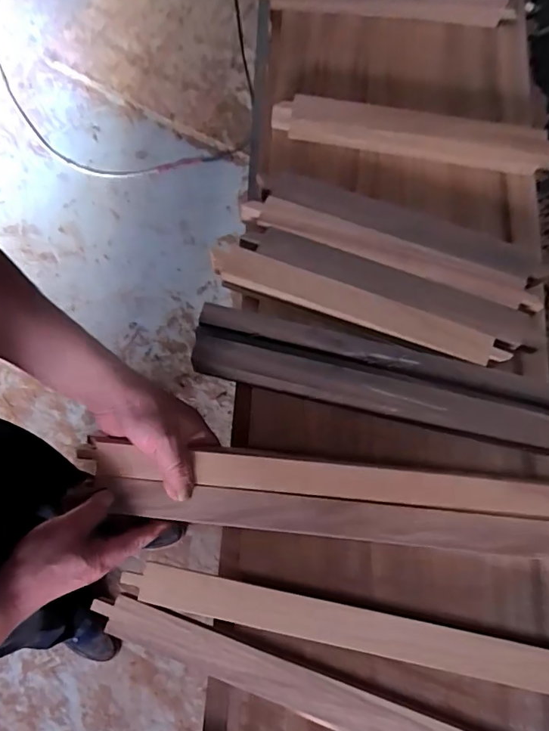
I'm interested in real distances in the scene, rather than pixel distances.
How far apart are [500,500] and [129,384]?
0.343m

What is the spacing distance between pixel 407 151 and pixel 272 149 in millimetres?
155

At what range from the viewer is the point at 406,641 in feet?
1.283

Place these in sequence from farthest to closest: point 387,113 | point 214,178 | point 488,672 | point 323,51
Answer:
1. point 214,178
2. point 323,51
3. point 387,113
4. point 488,672

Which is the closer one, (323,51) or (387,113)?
(387,113)

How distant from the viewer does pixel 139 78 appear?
1.686m

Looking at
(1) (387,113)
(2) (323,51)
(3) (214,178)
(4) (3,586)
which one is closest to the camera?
(4) (3,586)

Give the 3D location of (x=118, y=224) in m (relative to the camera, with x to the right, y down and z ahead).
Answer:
(-0.485, -0.411, 1.527)

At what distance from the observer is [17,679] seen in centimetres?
101.3

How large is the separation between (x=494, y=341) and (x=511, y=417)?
82 mm

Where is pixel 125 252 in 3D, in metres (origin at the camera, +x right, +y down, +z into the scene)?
(-0.460, -0.327, 1.503)

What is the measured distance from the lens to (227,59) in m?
1.817

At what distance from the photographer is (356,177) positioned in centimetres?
64.1

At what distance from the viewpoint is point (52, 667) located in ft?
3.401

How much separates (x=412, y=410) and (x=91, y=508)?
1.024ft

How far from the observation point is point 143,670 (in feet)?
3.429

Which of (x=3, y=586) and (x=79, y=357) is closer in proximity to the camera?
(x=3, y=586)

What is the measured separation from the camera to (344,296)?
52.6 centimetres

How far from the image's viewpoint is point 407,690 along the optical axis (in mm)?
401

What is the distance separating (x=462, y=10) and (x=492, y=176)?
224 millimetres

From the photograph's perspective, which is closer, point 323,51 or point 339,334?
point 339,334

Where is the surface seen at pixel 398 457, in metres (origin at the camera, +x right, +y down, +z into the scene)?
(0.126, 0.101, 0.514)

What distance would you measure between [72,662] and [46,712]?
126mm
